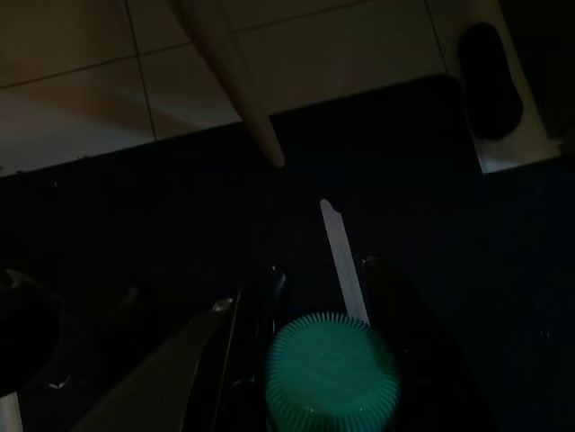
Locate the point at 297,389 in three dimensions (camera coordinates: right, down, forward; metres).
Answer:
(0.002, 0.033, 0.067)

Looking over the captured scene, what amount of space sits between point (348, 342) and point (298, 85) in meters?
0.627

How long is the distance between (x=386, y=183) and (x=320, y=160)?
0.399ft

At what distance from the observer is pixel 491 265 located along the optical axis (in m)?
0.600

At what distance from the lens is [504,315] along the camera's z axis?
0.589 meters

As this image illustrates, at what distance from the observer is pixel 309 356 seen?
7.2 cm

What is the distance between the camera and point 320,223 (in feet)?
2.067

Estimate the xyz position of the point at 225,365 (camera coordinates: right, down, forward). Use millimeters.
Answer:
(-12, 30, 71)

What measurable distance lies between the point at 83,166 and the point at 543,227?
2.643 feet

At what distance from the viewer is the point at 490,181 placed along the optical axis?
61.2cm

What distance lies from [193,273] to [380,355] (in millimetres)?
595

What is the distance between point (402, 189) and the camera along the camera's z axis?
0.625 m

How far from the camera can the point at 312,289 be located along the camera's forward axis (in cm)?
61.8

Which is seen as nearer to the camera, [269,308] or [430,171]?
[269,308]

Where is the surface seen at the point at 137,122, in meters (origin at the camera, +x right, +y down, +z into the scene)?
(-0.275, -0.162, 0.666)

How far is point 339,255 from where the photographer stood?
2.039 feet

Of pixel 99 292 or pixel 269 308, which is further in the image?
pixel 99 292

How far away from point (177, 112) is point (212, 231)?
0.228 m

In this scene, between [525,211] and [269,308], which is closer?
[269,308]

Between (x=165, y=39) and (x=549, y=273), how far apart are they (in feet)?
2.578

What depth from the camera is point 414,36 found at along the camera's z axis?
642 mm
